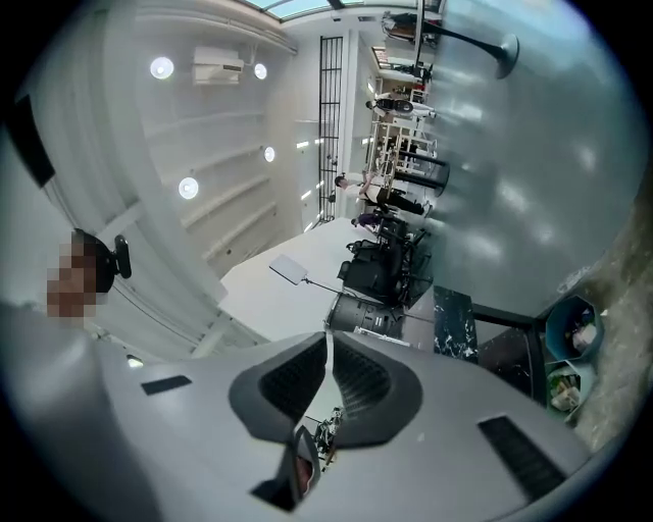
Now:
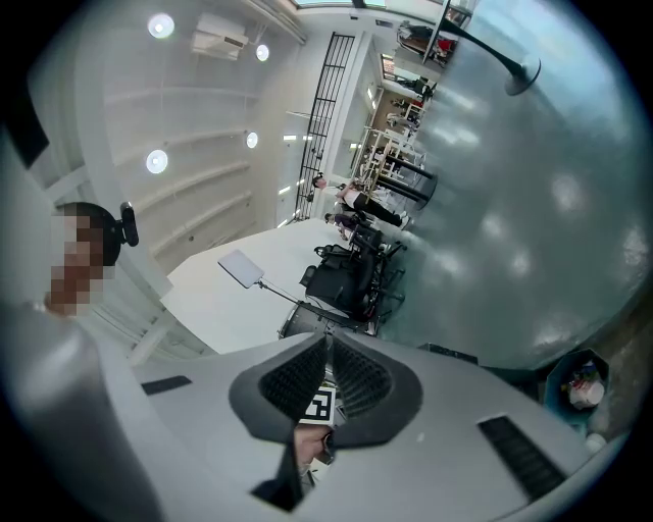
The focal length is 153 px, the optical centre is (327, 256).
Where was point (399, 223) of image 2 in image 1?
[421, 212]
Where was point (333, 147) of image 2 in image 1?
[346, 146]
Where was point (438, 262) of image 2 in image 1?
[461, 242]
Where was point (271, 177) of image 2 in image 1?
[292, 185]
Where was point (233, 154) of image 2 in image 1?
[253, 170]
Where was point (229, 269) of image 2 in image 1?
[279, 271]
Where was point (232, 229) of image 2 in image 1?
[263, 239]
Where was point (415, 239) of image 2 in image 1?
[437, 223]
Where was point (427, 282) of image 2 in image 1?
[450, 262]
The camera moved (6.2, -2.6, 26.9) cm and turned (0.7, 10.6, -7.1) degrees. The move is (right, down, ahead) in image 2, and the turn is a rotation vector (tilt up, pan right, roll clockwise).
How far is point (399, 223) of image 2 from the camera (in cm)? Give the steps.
In image 1: (421, 212)
Lens distortion: too large to triangulate
Depth by eye: about 245.5 cm
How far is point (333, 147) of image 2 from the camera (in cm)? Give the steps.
In image 1: (346, 146)
Lens distortion: too large to triangulate
Depth by eye: about 498.4 cm
